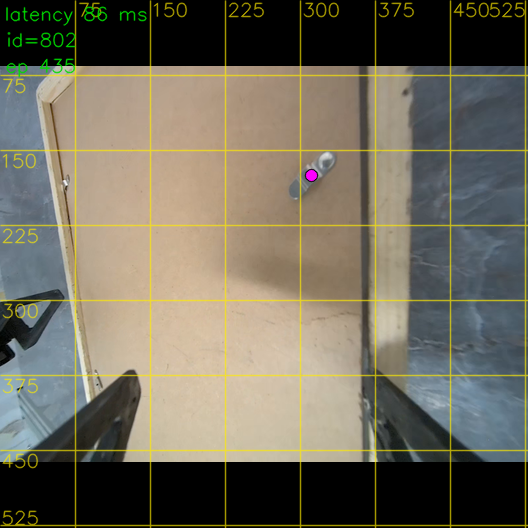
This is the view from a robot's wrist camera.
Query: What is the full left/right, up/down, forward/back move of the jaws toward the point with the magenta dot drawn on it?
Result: right: 33 millimeters, up: 70 millimeters, forward: 57 millimeters
